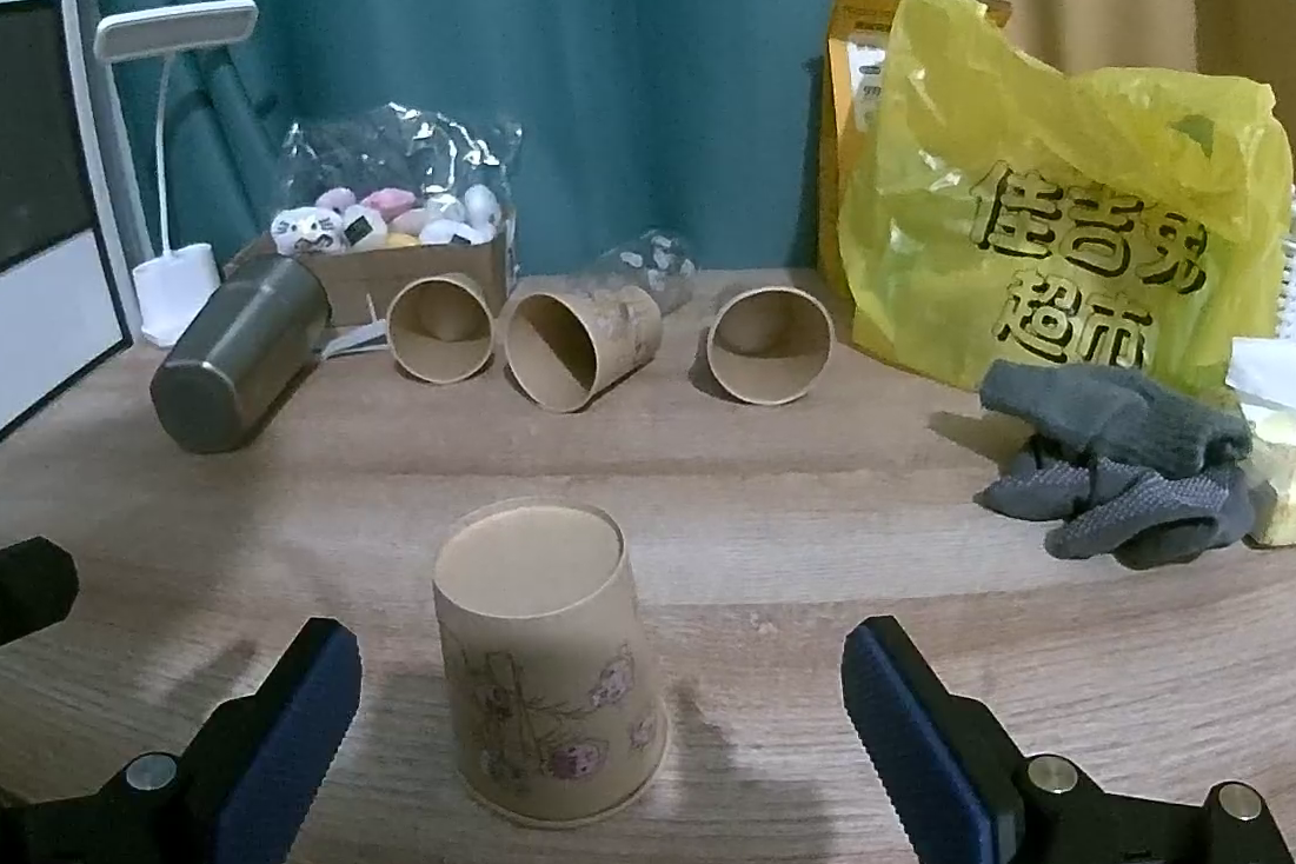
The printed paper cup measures 0.056 meters across.
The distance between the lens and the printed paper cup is 0.174 meters.
